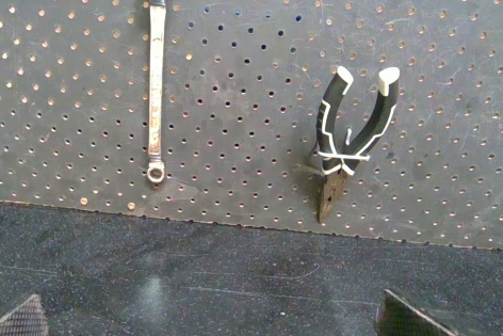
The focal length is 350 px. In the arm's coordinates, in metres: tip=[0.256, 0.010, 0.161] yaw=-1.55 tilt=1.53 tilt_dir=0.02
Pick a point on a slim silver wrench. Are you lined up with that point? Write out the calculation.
Slim silver wrench: pixel (157, 33)
Where the gripper would land if lowered vertically: below the picture
Offset right in the picture: about -0.058 m
Offset up in the picture: about 0.245 m
Picture right, in the arm's axes = (cos(yaw), sin(yaw)) = (cos(-1.55), sin(-1.55)) = (0.021, -1.000)
Picture up, in the arm's axes = (-sin(yaw), cos(yaw)) = (1.000, 0.021)
Move = offset right * picture right + offset up * picture up = -0.058 * (0.021, -1.000) + 0.245 * (1.000, 0.021) = (0.244, 0.063) m
New position = tip + move = (0.256, 0.010) + (0.244, 0.063) = (0.500, 0.073) m
Length of the move = sqrt(0.244^2 + 0.063^2) = 0.252 m
Lined up (within 0.02 m)? 0.252 >= 0.02, so no
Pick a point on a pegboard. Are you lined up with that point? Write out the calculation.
Pegboard: pixel (10, 72)
Where the gripper would land if lowered vertically: below the picture
Offset right in the picture: about -0.196 m
Offset up in the picture: about 0.250 m
Picture right, in the arm's axes = (cos(yaw), sin(yaw)) = (cos(-1.55), sin(-1.55)) = (0.021, -1.000)
Picture up, in the arm's axes = (-sin(yaw), cos(yaw)) = (1.000, 0.021)
Move = offset right * picture right + offset up * picture up = -0.196 * (0.021, -1.000) + 0.250 * (1.000, 0.021) = (0.246, 0.201) m
New position = tip + move = (0.256, 0.010) + (0.246, 0.201) = (0.502, 0.211) m
Length of the move = sqrt(0.246^2 + 0.201^2) = 0.318 m
Lined up (within 0.02 m)? 0.318 >= 0.02, so no
